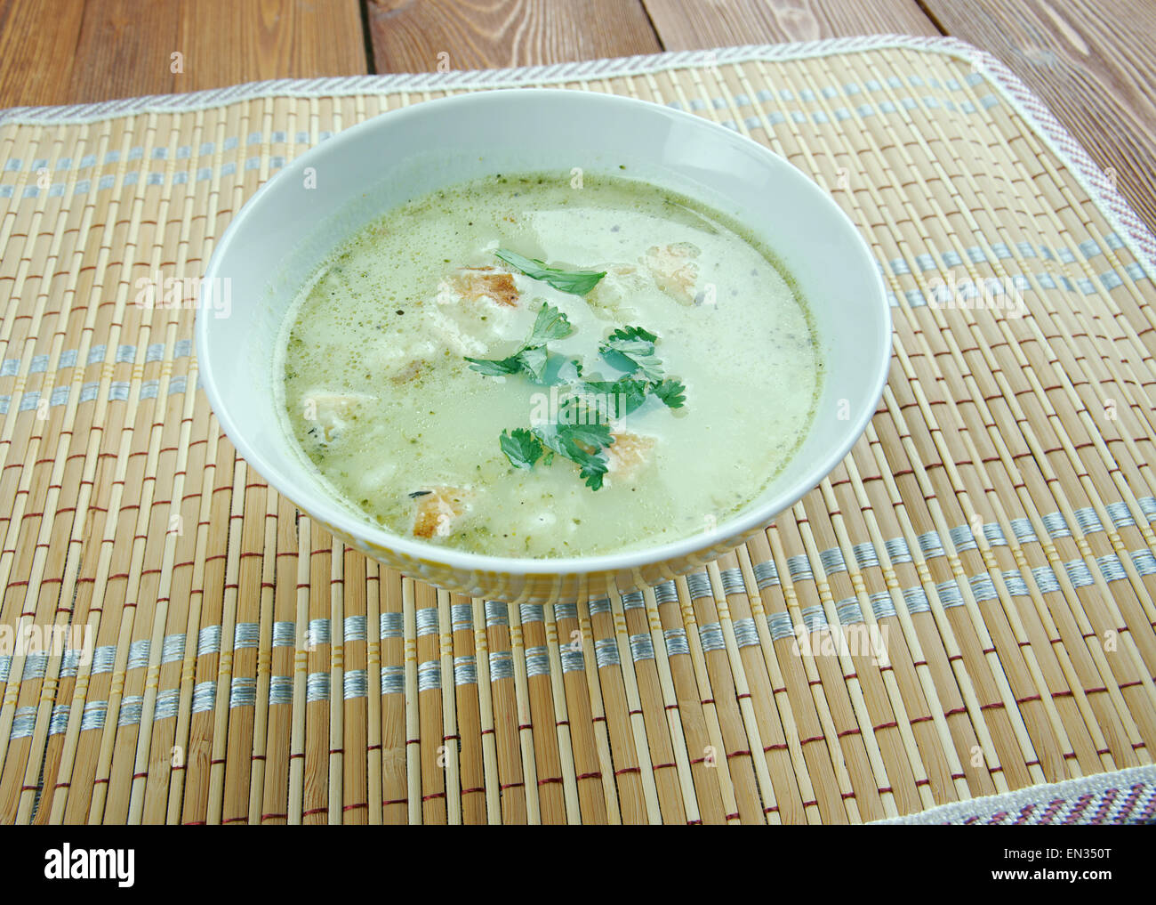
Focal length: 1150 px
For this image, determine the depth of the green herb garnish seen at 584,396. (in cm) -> Approx. 24.8 cm
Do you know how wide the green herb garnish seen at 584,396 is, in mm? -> Approx. 48 mm
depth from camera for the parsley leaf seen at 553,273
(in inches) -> Approx. 10.7 in
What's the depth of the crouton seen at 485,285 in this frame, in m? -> Approx. 0.267 m
